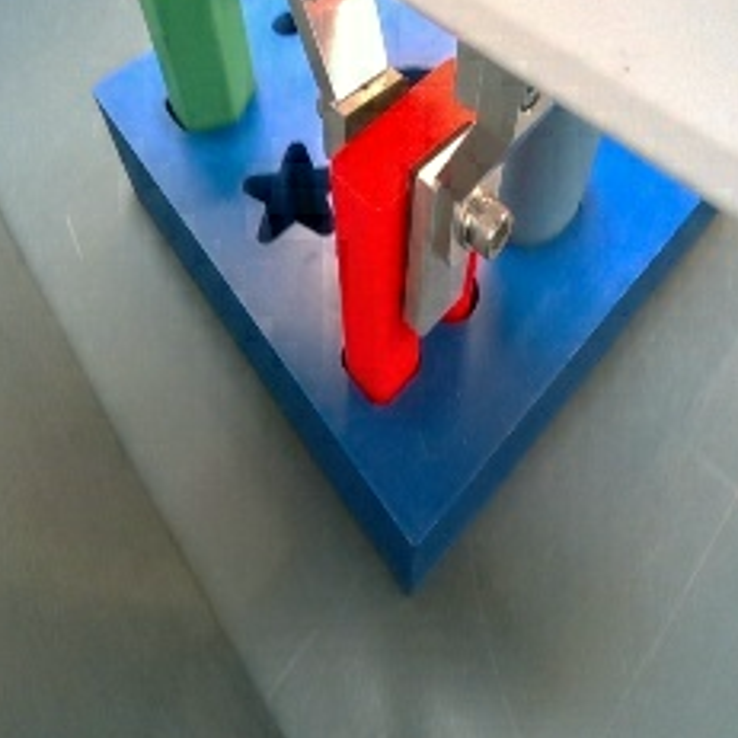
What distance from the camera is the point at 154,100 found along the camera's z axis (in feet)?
0.772

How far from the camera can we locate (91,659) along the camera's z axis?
0.144 m

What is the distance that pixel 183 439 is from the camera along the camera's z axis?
21.8 centimetres

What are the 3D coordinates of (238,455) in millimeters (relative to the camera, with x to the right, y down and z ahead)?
(-56, 28, 214)

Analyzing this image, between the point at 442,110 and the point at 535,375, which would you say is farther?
the point at 535,375

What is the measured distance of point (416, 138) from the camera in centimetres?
13.1

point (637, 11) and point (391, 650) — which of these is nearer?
point (637, 11)

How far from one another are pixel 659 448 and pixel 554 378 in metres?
0.076

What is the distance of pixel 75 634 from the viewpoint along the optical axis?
0.481ft

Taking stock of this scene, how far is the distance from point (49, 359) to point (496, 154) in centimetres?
20.4

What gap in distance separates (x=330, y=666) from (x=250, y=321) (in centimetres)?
9.8

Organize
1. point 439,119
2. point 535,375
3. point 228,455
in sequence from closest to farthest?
point 439,119, point 535,375, point 228,455

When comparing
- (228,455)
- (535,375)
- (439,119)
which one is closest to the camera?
(439,119)

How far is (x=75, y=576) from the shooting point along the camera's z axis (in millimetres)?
159

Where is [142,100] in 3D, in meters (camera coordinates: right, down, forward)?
(-0.108, -0.096, 0.236)

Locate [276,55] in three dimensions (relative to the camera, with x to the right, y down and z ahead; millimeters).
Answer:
(-46, -117, 247)

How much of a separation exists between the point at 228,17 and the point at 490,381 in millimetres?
151

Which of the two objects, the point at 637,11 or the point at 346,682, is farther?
the point at 346,682

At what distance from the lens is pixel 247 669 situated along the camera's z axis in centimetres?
17.9

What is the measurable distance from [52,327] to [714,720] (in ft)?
0.961

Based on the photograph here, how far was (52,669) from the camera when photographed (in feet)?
0.447

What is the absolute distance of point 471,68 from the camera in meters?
0.100

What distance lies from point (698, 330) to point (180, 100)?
248mm
